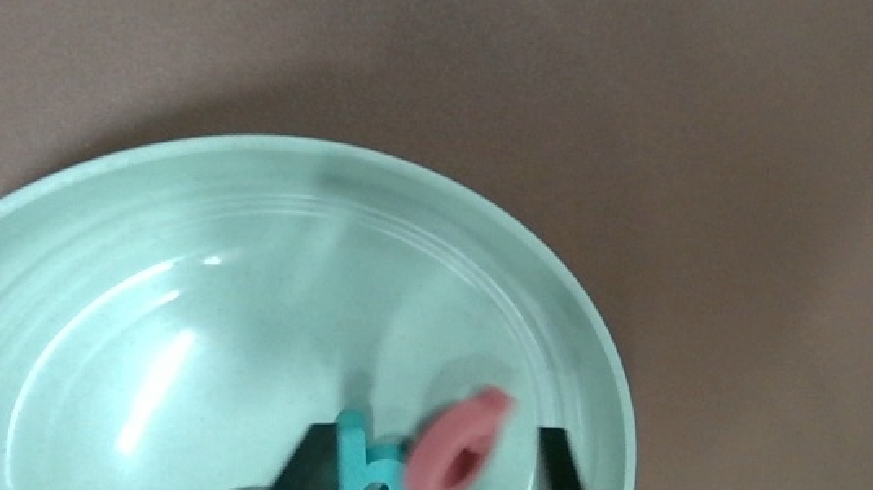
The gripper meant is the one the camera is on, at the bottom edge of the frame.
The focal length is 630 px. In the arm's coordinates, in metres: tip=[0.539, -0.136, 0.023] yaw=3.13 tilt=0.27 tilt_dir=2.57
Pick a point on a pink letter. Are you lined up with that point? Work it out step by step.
Pink letter: pixel (461, 445)
Where the gripper would land: (432, 459)
Offset right in the image ≈ 0.008 m
Offset up in the image ≈ 0.003 m
Image right, in the arm's axes = (cos(yaw), sin(yaw)) = (cos(3.13), sin(3.13)) = (-1.000, 0.012)
Image up, in the arm's axes = (-sin(yaw), cos(yaw)) = (-0.012, -1.000)
Move = offset right * image right + offset up * image up = 0.008 * (-1.000, 0.012) + 0.003 * (-0.012, -1.000) = (-0.008, -0.003) m
Target = tip + move = (0.539, -0.136) + (-0.008, -0.003) = (0.531, -0.139) m
Distance to move = sqrt((-0.008)^2 + (-0.003)^2) = 0.009 m
Lined up (within 0.02 m)? 0.009 < 0.02, so yes
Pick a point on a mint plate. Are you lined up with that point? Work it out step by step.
Mint plate: pixel (147, 315)
Where the gripper would land: (432, 459)
Offset right in the image ≈ -0.071 m
Offset up in the image ≈ 0.044 m
Image right, in the arm's axes = (cos(yaw), sin(yaw)) = (cos(3.13), sin(3.13)) = (-1.000, 0.012)
Image up, in the arm's axes = (-sin(yaw), cos(yaw)) = (-0.012, -1.000)
Move = offset right * image right + offset up * image up = -0.071 * (-1.000, 0.012) + 0.044 * (-0.012, -1.000) = (0.070, -0.045) m
Target = tip + move = (0.539, -0.136) + (0.070, -0.045) = (0.609, -0.181) m
Distance to move = sqrt(0.070^2 + (-0.045)^2) = 0.083 m
Lined up (within 0.02 m)? 0.083 >= 0.02, so no
